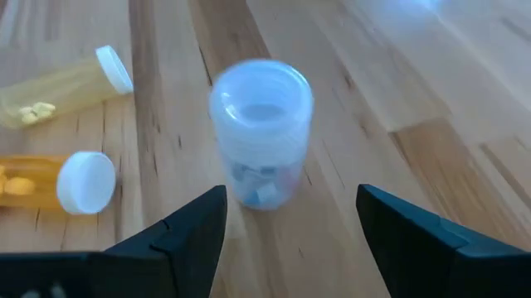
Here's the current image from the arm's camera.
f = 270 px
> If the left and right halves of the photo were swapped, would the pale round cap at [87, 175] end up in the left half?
no
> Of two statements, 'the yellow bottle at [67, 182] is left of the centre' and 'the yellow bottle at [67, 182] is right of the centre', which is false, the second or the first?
the second
